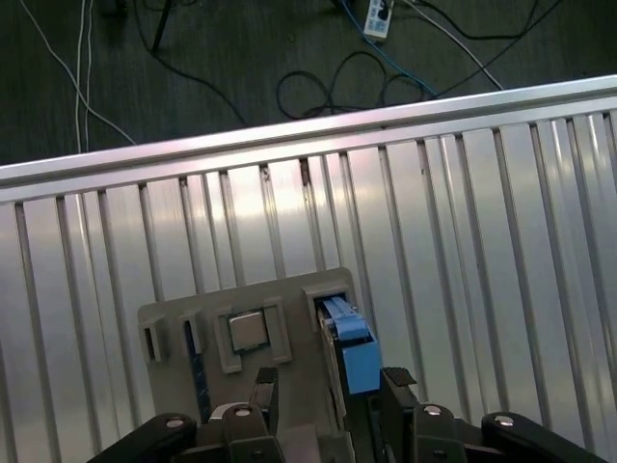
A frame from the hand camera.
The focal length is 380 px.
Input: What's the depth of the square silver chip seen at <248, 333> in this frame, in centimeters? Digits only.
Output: 35.5
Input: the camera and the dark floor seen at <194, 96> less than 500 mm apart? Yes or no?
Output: No
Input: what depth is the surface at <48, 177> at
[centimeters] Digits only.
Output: 37.3
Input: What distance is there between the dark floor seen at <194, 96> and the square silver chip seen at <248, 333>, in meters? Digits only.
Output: 1.057
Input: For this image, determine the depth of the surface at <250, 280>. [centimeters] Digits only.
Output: 37.4
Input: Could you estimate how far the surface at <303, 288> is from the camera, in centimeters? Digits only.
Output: 36.3
